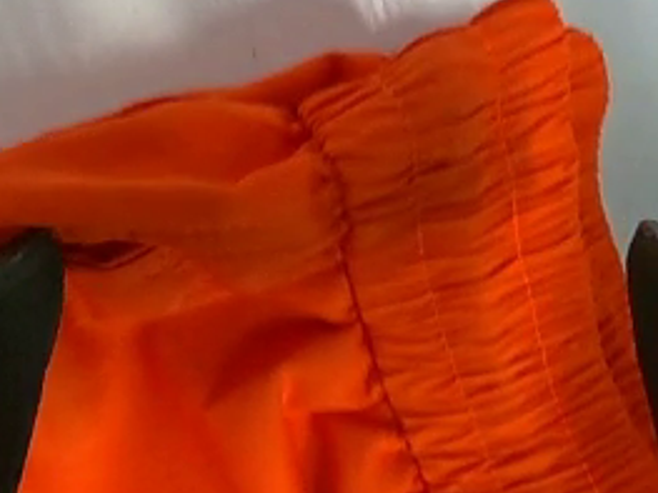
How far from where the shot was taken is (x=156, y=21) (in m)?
0.188

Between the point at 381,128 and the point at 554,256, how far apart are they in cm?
4.6

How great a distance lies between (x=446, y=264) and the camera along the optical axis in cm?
18.6

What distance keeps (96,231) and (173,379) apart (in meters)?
0.041

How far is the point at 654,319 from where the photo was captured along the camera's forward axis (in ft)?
0.444

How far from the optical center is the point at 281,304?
0.186 meters

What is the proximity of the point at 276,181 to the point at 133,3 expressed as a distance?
0.049 metres

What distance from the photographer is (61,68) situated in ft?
0.601

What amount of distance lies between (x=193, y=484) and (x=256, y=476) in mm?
12

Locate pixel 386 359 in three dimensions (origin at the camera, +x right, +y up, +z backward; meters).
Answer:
(0.011, -0.022, -0.191)

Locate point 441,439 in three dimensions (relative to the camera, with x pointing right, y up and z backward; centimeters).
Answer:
(2.3, -3.8, -19.8)

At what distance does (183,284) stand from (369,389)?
0.144 ft

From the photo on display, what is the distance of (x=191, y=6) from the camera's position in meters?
0.189

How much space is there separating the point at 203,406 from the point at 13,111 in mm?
67

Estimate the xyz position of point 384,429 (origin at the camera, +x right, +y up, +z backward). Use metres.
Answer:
(0.011, -0.036, -0.199)

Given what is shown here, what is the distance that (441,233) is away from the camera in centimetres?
18.4

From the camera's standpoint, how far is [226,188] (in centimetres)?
16.6

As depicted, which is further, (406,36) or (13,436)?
(406,36)

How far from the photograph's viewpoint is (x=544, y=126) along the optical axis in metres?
0.184

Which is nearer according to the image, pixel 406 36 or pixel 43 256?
pixel 43 256

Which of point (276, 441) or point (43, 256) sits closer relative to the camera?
point (43, 256)
